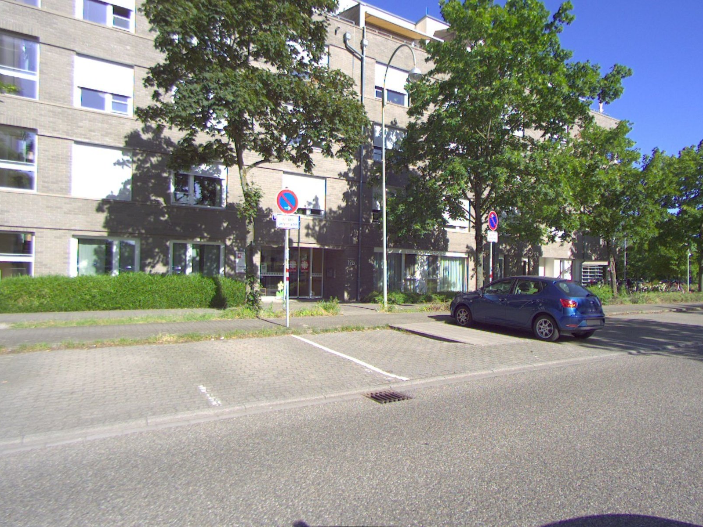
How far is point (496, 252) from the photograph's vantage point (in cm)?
2532

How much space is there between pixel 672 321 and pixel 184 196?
57.2ft

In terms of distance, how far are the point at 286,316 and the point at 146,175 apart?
27.5 ft

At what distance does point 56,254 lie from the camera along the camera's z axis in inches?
563

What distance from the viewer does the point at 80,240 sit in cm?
1490

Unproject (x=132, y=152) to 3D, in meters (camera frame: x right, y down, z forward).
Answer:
(-7.76, -3.79, 15.43)

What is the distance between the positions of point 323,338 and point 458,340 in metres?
2.80

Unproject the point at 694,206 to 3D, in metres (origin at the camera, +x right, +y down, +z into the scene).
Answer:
(21.10, -3.38, 26.51)

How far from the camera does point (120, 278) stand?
41.0 feet

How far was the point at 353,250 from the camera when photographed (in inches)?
793

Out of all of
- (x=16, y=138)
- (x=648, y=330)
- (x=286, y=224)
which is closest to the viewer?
(x=286, y=224)

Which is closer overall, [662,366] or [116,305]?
[662,366]

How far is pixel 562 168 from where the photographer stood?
1321cm

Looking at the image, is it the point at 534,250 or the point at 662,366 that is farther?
the point at 534,250

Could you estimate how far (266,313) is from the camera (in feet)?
38.7

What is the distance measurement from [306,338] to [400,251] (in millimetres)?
13342

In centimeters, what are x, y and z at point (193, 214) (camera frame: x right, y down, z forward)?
(-600, -177, 1643)

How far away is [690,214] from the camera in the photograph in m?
23.3

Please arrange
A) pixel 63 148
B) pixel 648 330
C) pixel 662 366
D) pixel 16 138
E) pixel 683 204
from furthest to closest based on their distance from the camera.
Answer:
1. pixel 683 204
2. pixel 16 138
3. pixel 63 148
4. pixel 648 330
5. pixel 662 366

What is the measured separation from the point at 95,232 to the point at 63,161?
2.39m

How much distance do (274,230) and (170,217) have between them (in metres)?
4.08

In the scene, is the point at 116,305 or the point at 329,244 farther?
the point at 329,244

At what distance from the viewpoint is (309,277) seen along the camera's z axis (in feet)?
69.7
